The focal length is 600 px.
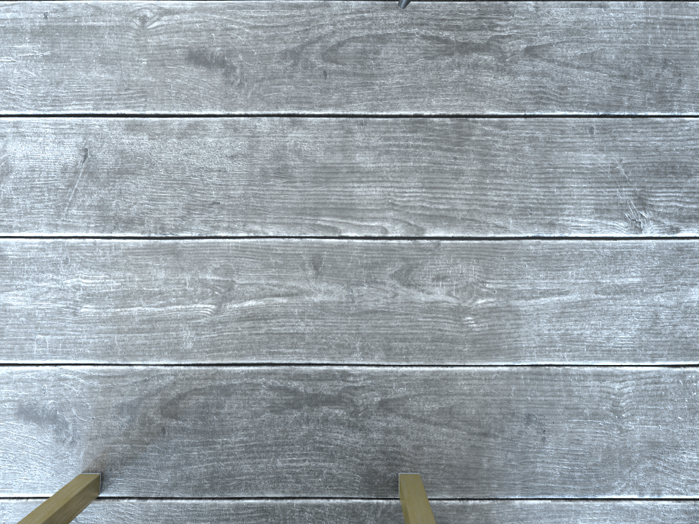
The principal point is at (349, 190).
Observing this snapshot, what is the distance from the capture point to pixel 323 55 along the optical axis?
869 mm

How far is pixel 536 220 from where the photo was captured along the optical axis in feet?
2.76

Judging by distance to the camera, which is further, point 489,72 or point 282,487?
point 489,72

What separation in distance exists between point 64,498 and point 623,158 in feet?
2.77

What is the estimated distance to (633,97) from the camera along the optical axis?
0.86 m

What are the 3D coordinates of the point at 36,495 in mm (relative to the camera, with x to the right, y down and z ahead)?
(-415, 405, 797)

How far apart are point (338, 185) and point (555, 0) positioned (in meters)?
0.42

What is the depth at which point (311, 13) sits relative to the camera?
876 millimetres

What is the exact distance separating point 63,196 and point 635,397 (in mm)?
835

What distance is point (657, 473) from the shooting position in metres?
0.80

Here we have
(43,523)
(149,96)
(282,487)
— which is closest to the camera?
(43,523)

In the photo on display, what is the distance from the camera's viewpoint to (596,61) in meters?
0.87

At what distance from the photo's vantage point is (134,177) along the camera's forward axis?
847mm

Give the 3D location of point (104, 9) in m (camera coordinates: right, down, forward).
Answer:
(-0.36, -0.26, 0.88)

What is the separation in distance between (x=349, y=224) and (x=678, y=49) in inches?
21.2

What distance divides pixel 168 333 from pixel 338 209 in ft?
0.95

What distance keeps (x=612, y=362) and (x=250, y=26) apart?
27.2 inches

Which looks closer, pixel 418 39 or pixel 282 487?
pixel 282 487

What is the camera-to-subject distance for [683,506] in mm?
793

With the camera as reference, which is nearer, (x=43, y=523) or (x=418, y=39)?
(x=43, y=523)

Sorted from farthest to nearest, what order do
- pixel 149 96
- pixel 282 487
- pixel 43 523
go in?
pixel 149 96
pixel 282 487
pixel 43 523

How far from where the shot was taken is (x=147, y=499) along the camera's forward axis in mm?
797

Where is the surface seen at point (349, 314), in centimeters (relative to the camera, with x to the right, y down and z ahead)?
(0, 17, 82)
